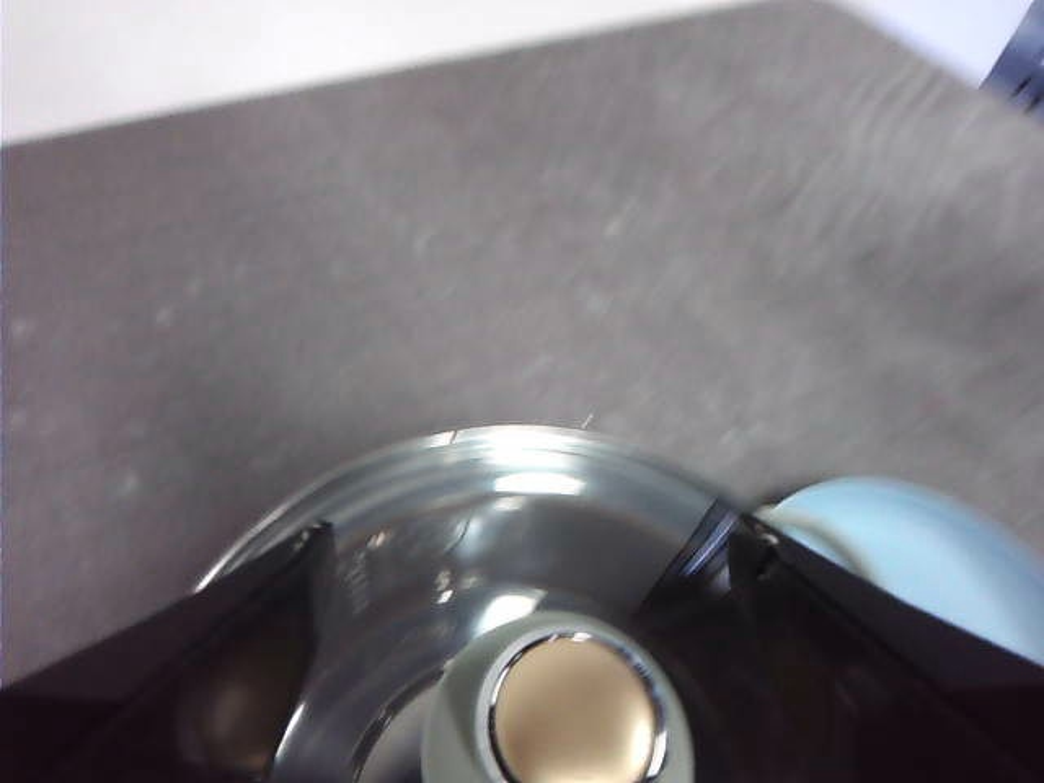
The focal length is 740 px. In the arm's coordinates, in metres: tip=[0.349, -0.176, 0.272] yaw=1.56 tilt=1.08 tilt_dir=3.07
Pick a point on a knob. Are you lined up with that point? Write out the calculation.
Knob: pixel (571, 718)
Where the gripper would land if it went straight down: (508, 669)
Offset right in the picture ≈ 0.015 m
Offset up in the picture ≈ -0.011 m
Picture right, in the arm's axes = (cos(yaw), sin(yaw)) = (cos(1.56), sin(1.56)) = (0.011, 1.000)
Picture up, in the arm's axes = (-sin(yaw), cos(yaw)) = (-1.000, 0.011)
Move = offset right · picture right + offset up · picture up = 0.015 · (0.011, 1.000) + (-0.011) · (-1.000, 0.011) = (0.011, 0.015) m
New position = tip + move = (0.349, -0.176) + (0.011, 0.015) = (0.360, -0.161) m
Length of the move = √(0.011² + 0.015²) = 0.019 m
Lined up (within 0.02 m)? 0.019 < 0.02, so yes
